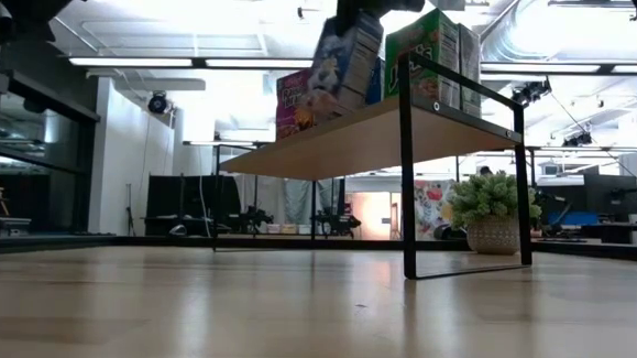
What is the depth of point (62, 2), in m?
0.415
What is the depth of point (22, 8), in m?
0.403
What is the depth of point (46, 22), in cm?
43.3
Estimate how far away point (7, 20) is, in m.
0.418
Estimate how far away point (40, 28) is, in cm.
42.1
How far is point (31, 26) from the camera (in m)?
0.411
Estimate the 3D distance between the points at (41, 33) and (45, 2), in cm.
3.6
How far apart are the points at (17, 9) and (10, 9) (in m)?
0.007
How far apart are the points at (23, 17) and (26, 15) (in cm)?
0.5
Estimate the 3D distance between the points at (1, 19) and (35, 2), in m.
0.048
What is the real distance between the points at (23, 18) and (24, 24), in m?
0.009
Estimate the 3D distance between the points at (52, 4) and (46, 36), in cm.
3.9
